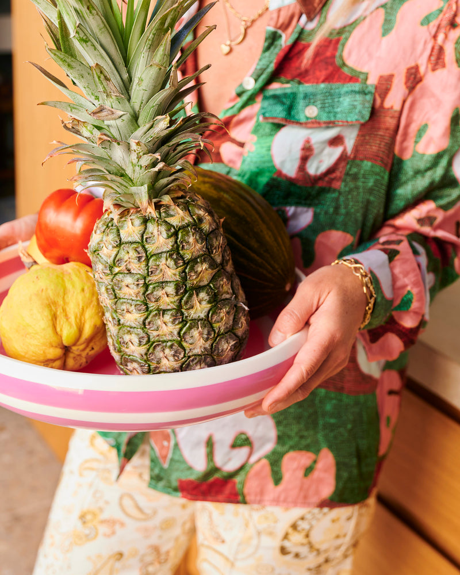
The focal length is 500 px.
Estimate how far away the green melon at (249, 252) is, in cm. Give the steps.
Edge pixels: (197, 166), (266, 315)
Physical span ~ 22.1 cm
Span in the image = sqrt((266 - 197)**2 + (315 - 166)**2) = 164 px
Distance from the camera = focal length * physical span / span in the image = 500 * 22.1 / 164 = 67.4 cm
